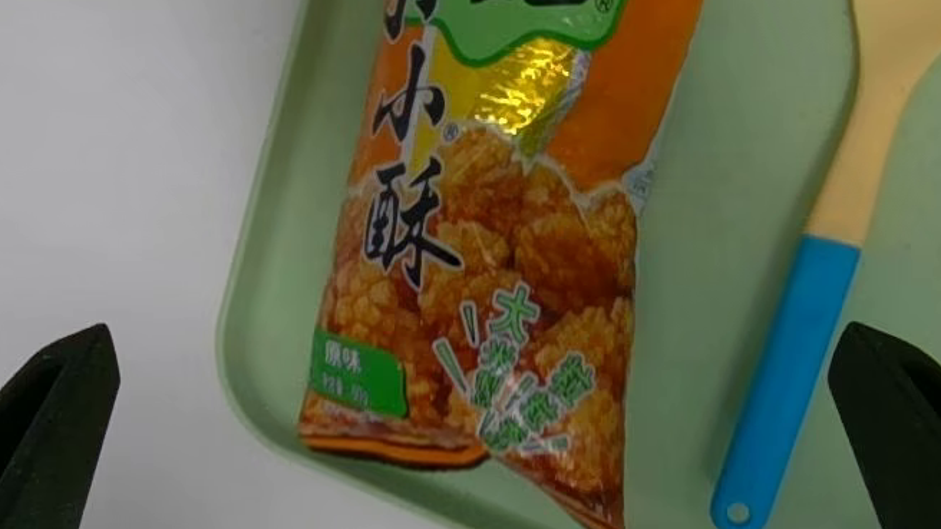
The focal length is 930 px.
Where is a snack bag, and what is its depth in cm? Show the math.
Location: (492, 230)
Edges: (355, 155), (640, 206)
Size in pixels = √((640 − 355)² + (206 − 155)²) = 290 px
Physical size ≈ 7.2 cm
Distance from the camera = focal length × physical size ÷ size in pixels = 930 × 7.2 ÷ 290 = 23.1 cm
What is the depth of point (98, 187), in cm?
31.4
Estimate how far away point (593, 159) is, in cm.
21.8
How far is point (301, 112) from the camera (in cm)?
28.2
